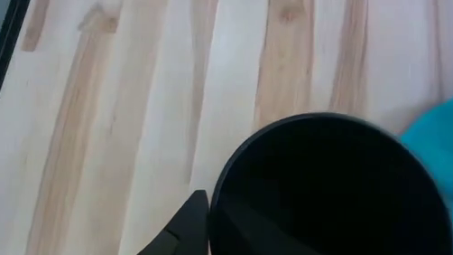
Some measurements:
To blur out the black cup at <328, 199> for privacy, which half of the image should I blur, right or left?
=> Right.
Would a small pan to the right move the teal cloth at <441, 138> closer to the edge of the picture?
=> No.
